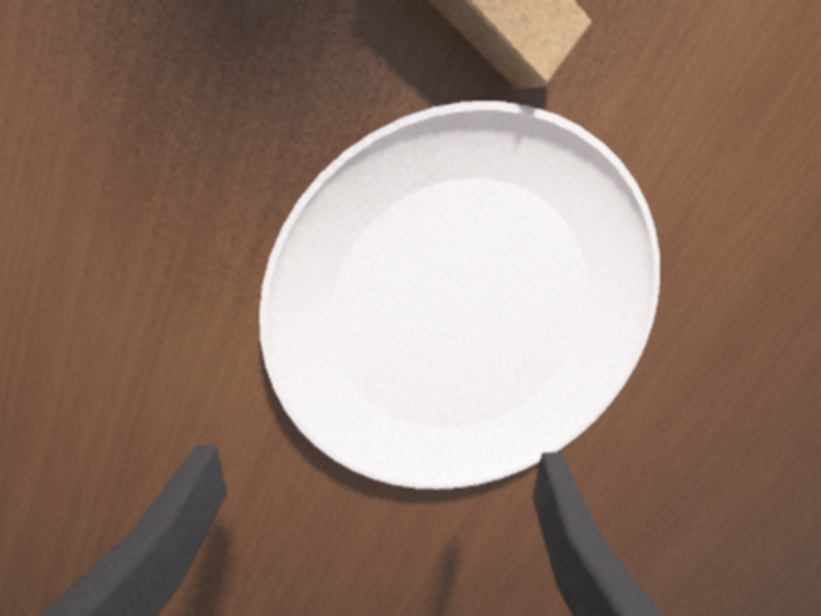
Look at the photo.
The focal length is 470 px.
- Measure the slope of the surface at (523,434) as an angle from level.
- 26°
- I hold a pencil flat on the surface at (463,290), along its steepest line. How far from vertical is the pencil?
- 90°
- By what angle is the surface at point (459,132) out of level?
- 30°
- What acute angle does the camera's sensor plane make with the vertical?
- 66°
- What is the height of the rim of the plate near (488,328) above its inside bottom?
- 0.012 metres
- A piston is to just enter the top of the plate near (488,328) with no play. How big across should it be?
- 0.144 metres
